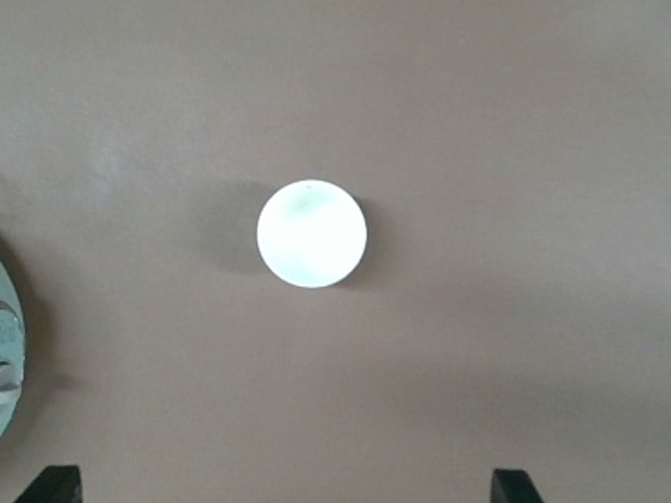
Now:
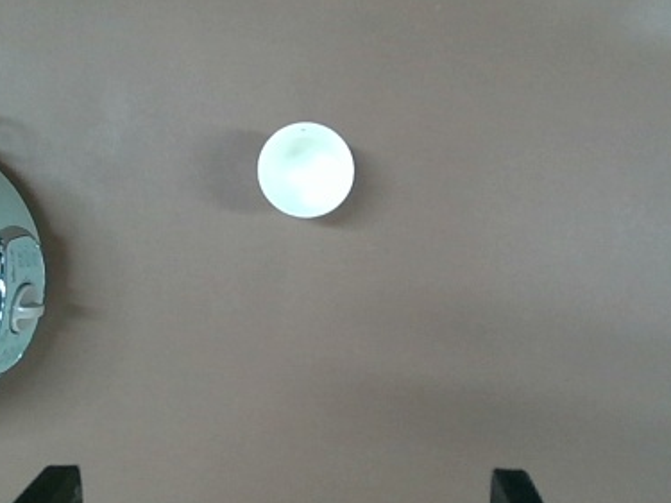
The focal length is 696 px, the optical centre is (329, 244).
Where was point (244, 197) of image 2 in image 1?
[247, 256]
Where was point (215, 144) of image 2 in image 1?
[214, 197]
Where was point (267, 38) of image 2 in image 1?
[270, 79]
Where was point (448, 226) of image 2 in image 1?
[474, 286]
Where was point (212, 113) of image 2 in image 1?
[210, 163]
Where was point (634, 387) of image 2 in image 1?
out of view
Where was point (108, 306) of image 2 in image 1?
[98, 377]
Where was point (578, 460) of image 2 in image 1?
out of view
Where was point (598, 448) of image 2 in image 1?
out of view
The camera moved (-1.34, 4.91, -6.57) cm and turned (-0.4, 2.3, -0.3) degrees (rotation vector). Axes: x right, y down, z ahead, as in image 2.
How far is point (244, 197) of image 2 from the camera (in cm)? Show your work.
In image 1: (247, 256)
Lens distortion: small
Without the rotation = (247, 256) rotated by (0.4, -2.3, 0.3) degrees = (218, 251)
Parallax in y = 251 − 197 = 54 px
Pixels from centre = 251 − 244 = 7 px
Depth = (focal length × move down − pixels from centre × move ahead) ÷ parallax = (696 × 4.91 − 7 × (-6.57)) ÷ 54 = (3417.36 − (-45.99)) ÷ 54 = 3463.35 ÷ 54 = 64.1 cm
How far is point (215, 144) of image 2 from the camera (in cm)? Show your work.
In image 1: (214, 197)
Lens distortion: small
Without the rotation = (214, 197) rotated by (0.4, -2.3, 0.3) degrees = (185, 191)
Parallax in y = 191 − 144 = 47 px
Pixels from centre = 191 − 244 = -53 px
Depth = (focal length × move down − pixels from centre × move ahead) ÷ parallax = (696 × 4.91 − (-53) × (-6.57)) ÷ 47 = (3417.36 − 348.21) ÷ 47 = 3069.15 ÷ 47 = 65.3 cm
